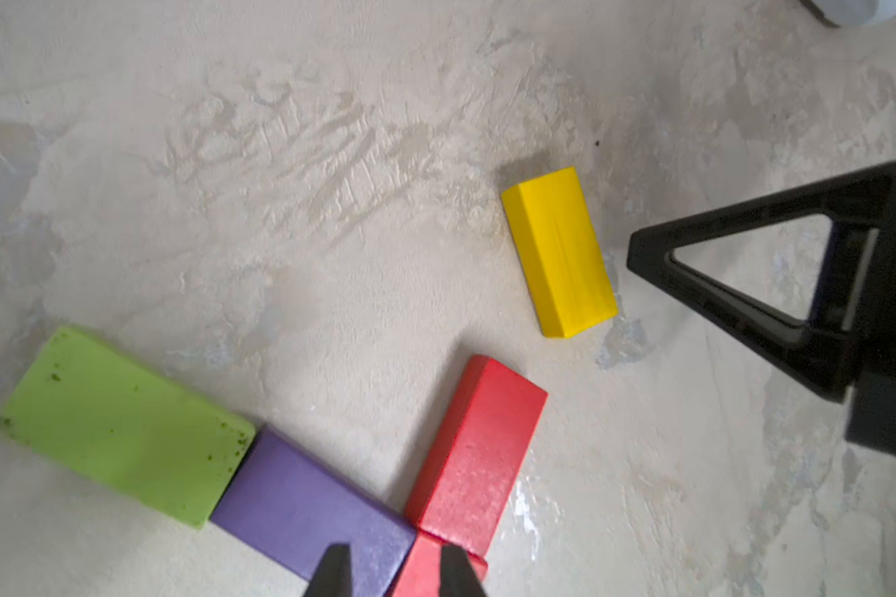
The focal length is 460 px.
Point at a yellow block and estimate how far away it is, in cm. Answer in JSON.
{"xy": [558, 249], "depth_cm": 18.6}
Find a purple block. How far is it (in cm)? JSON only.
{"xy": [314, 524], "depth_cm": 14.2}
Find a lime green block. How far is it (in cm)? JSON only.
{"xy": [125, 427], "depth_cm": 12.7}
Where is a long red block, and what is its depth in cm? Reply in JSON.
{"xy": [474, 451], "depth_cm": 16.4}
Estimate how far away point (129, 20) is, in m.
0.15
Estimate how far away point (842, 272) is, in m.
0.15
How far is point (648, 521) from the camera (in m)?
0.21
